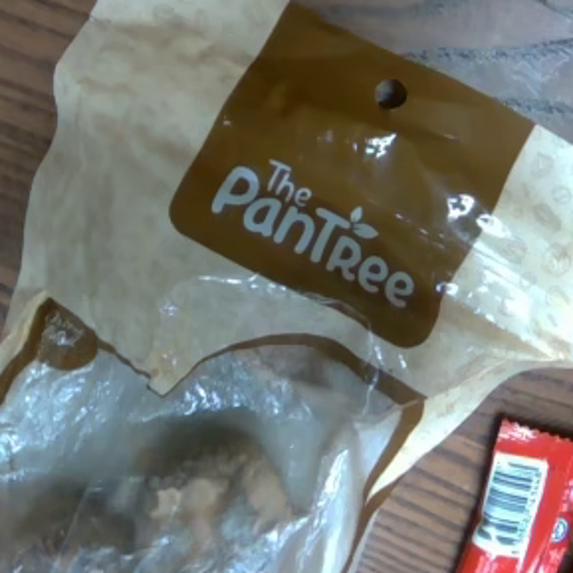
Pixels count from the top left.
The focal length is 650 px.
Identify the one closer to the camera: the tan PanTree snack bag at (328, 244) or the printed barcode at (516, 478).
tan PanTree snack bag
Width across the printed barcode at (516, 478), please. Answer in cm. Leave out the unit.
1.5
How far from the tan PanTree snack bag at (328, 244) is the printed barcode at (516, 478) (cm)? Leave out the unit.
9.6
